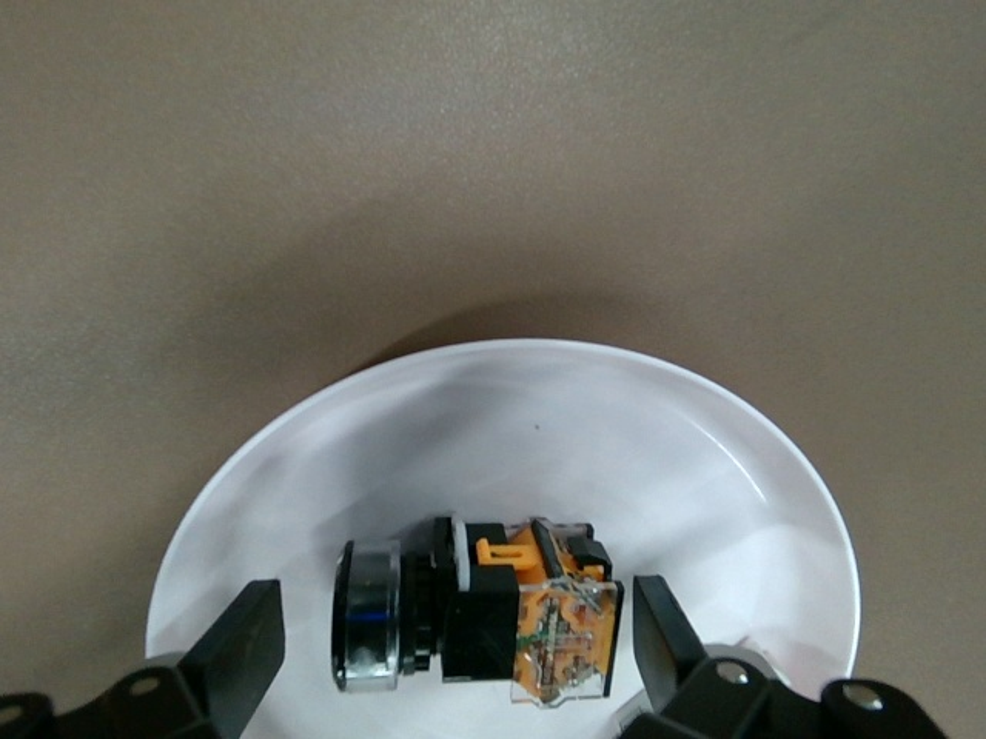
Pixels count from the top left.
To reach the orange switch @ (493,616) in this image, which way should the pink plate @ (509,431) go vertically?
down
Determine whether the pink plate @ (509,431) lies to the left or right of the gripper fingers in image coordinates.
right
